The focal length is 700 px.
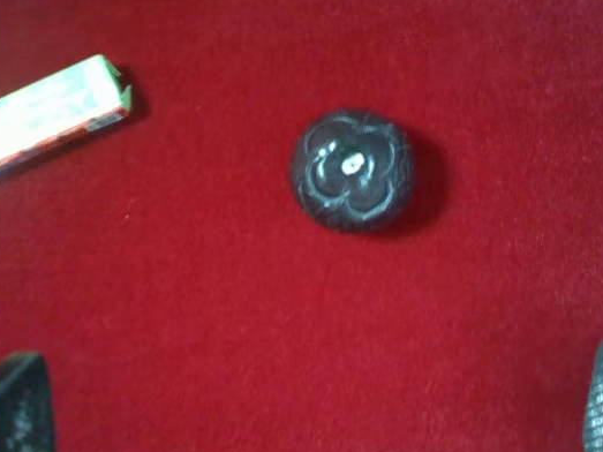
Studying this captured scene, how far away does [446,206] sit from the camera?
0.358 m

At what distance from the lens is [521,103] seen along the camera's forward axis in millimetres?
360

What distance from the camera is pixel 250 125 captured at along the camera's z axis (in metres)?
0.362

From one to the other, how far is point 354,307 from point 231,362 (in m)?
0.068

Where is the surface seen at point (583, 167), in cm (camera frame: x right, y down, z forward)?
(14.3, -2.9, 35.8)

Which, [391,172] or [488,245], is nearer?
[391,172]

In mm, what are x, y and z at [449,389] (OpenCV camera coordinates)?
(74, 82, 354)

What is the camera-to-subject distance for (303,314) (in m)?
0.357

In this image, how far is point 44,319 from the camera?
35.9 centimetres

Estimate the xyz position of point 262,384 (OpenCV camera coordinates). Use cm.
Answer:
(-2.0, 8.0, 35.5)

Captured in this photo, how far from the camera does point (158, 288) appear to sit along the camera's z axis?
35.9 centimetres

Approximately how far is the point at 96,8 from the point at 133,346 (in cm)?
17.6

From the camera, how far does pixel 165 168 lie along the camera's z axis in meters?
0.361

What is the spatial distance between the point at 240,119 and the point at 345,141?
76 mm

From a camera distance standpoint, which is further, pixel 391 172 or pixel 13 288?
pixel 13 288

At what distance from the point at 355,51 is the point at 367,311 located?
0.440ft

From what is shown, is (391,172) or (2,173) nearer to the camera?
(391,172)

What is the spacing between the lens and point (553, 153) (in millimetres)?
358

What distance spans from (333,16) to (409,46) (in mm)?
42

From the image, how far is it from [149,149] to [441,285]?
165 millimetres

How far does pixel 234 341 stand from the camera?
14.04 inches
